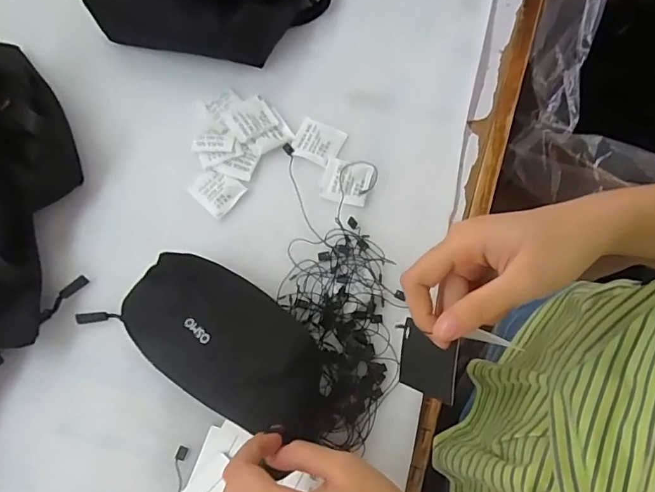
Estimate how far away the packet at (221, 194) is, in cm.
44.0
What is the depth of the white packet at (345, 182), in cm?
44.3
